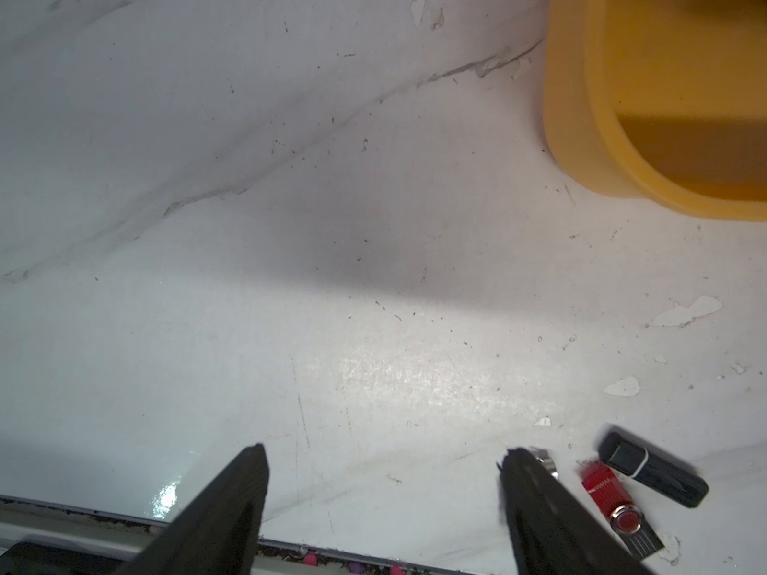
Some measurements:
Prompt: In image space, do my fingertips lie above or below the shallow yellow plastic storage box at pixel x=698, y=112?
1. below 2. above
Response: 1.

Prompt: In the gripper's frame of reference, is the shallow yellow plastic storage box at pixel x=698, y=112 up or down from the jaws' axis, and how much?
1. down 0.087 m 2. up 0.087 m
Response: 2.

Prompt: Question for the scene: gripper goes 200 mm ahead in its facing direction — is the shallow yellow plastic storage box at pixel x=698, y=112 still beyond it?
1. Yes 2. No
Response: 2.

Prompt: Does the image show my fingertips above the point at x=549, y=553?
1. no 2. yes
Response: 2.

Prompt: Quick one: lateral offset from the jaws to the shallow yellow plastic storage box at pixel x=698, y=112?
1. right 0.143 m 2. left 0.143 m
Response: 1.

